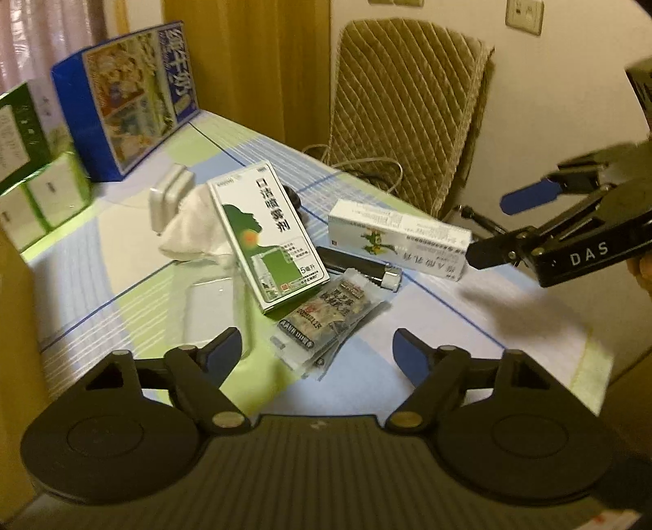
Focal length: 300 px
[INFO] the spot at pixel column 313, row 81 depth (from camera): 0.830 m
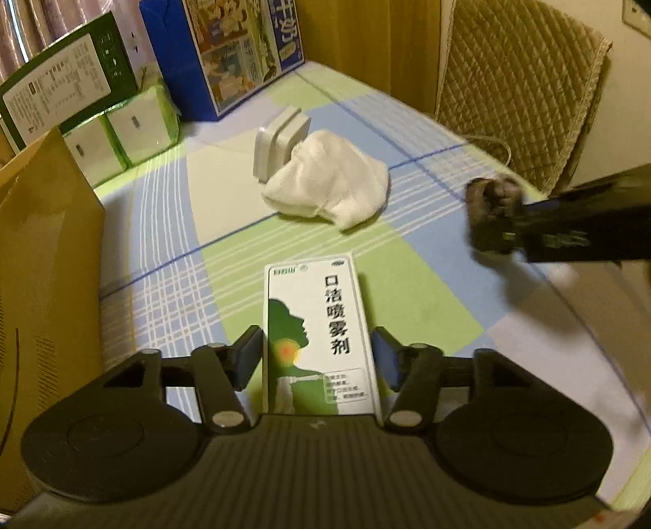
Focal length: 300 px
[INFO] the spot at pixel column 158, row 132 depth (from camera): 0.344 m
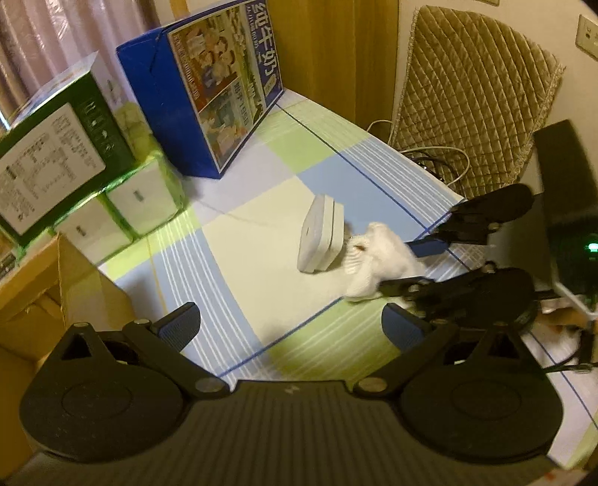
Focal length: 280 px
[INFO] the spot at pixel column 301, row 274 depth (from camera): 0.287 m
